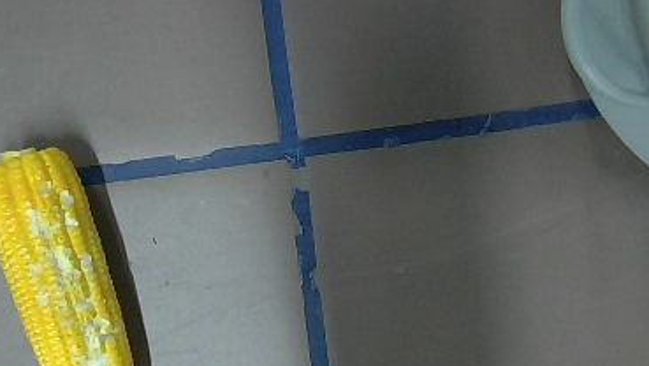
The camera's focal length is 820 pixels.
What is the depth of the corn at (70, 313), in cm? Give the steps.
Real span ≈ 4.7 cm
Opposite edges: (24, 329), (115, 299)
Apparent span = √((115 − 24)² + (329 − 299)²) = 96 px
Depth = focal length × real span ÷ apparent span = 820 × 4.7 ÷ 96 = 40.1 cm
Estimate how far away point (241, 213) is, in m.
0.44
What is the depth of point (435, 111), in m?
0.43
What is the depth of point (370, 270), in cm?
44.5
